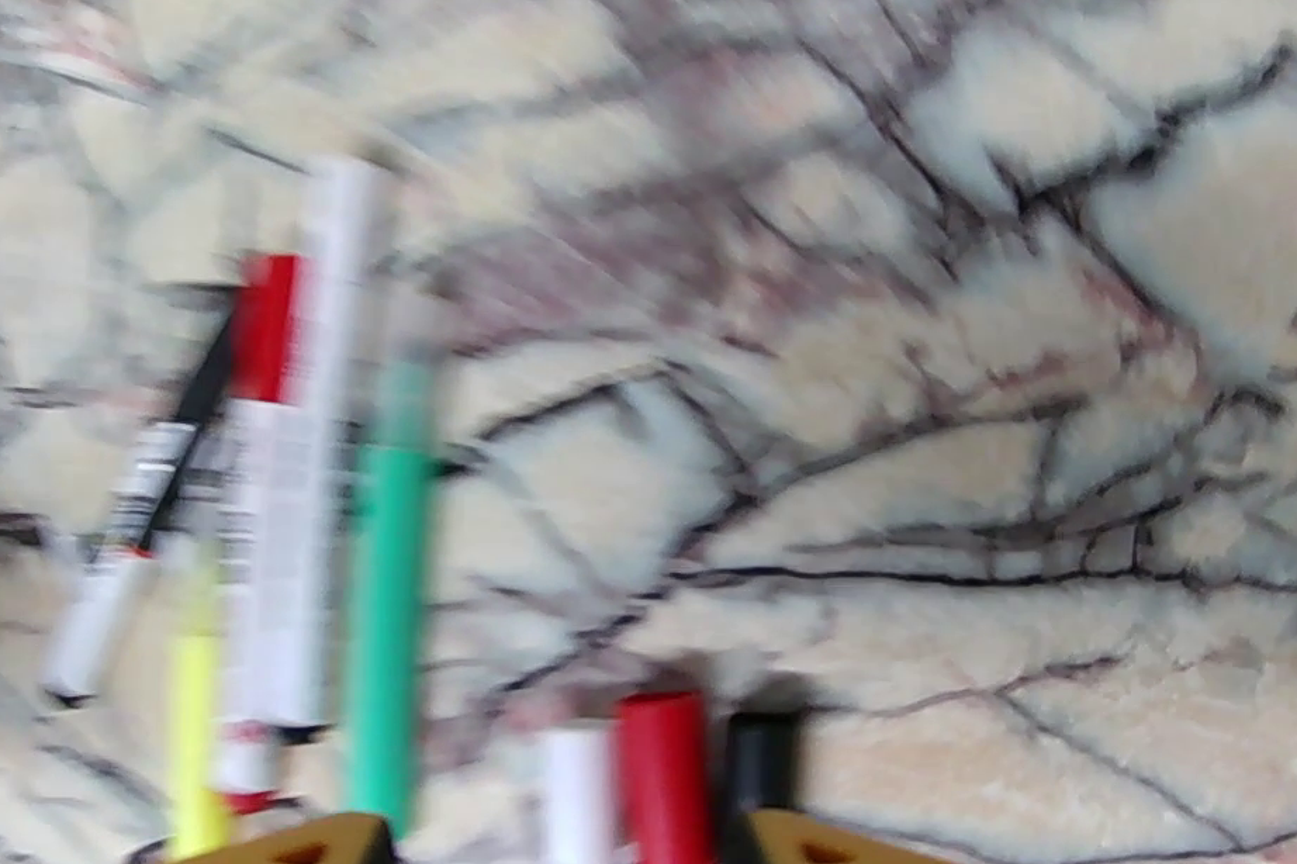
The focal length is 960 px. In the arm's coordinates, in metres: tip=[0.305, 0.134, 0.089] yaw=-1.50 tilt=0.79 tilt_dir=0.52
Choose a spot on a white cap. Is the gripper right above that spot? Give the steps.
White cap: pixel (580, 749)
Spot straight below the gripper: (778, 662)
Gap right in the picture ~ -0.036 m
Gap up in the picture ~ -0.016 m
Picture right, in the arm's axes = (cos(yaw), sin(yaw)) = (cos(-1.50), sin(-1.50)) = (0.071, -0.997)
Picture up, in the arm's axes = (-sin(yaw), cos(yaw)) = (0.997, 0.071)
Move = gap right * picture right + gap up * picture up = -0.036 * (0.071, -0.997) + (-0.016) * (0.997, 0.071) = (-0.019, 0.035) m
New position = tip + move = (0.305, 0.134) + (-0.019, 0.035) = (0.286, 0.169) m
Length of the move = sqrt((-0.019)**2 + 0.035**2) = 0.040 m
Lined up (within 0.02 m)? 0.040 >= 0.02, so no
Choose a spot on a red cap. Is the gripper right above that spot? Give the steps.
Red cap: pixel (661, 729)
Spot straight below the gripper: (778, 662)
Gap right in the picture ~ -0.019 m
Gap up in the picture ~ -0.011 m
Picture right, in the arm's axes = (cos(yaw), sin(yaw)) = (cos(-1.50), sin(-1.50)) = (0.071, -0.997)
Picture up, in the arm's axes = (-sin(yaw), cos(yaw)) = (0.997, 0.071)
Move = gap right * picture right + gap up * picture up = -0.019 * (0.071, -0.997) + (-0.011) * (0.997, 0.071) = (-0.012, 0.018) m
New position = tip + move = (0.305, 0.134) + (-0.012, 0.018) = (0.293, 0.152) m
Length of the move = sqrt((-0.012)**2 + 0.018**2) = 0.022 m
Lined up (within 0.02 m)? 0.022 >= 0.02, so no
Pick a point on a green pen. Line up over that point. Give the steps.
Green pen: pixel (398, 453)
Spot straight below the gripper: (778, 662)
Gap right in the picture ~ -0.081 m
Gap up in the picture ~ 0.044 m
Picture right, in the arm's axes = (cos(yaw), sin(yaw)) = (cos(-1.50), sin(-1.50)) = (0.071, -0.997)
Picture up, in the arm's axes = (-sin(yaw), cos(yaw)) = (0.997, 0.071)
Move = gap right * picture right + gap up * picture up = -0.081 * (0.071, -0.997) + 0.044 * (0.997, 0.071) = (0.038, 0.084) m
New position = tip + move = (0.305, 0.134) + (0.038, 0.084) = (0.343, 0.218) m
Length of the move = sqrt(0.038**2 + 0.084**2) = 0.092 m
Already lined up (within 0.02 m)? 0.092 >= 0.02, so no
